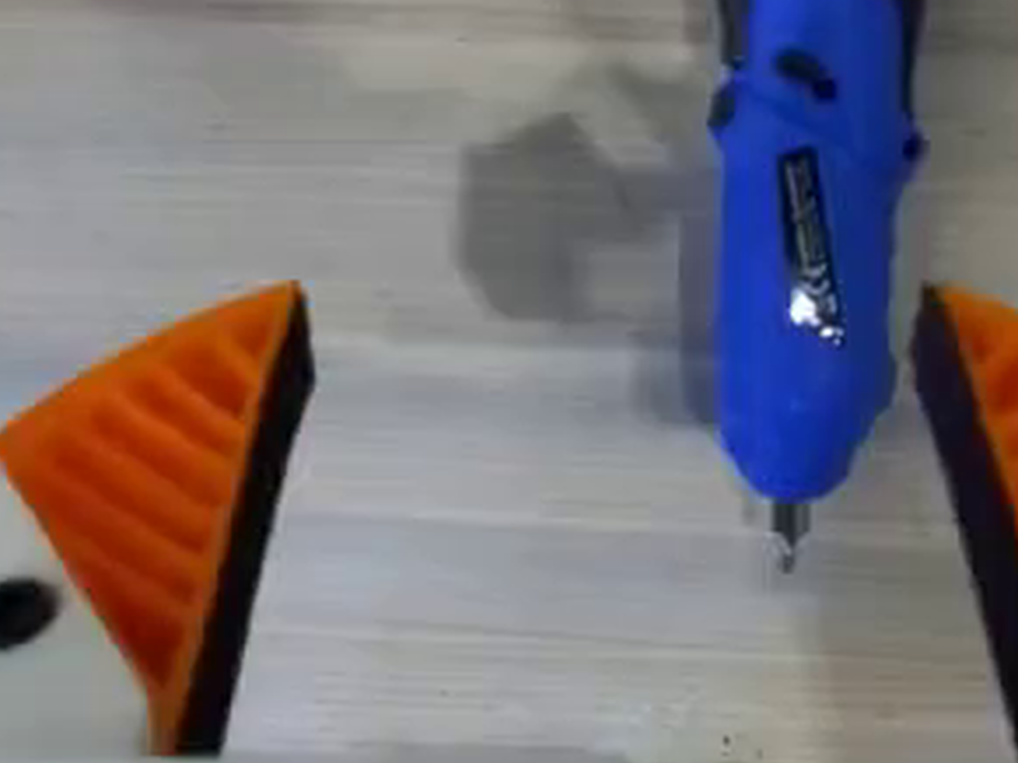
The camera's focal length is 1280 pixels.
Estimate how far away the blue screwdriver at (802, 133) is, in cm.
32.2
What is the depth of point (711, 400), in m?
0.376
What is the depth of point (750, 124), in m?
0.319
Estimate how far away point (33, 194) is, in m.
0.369
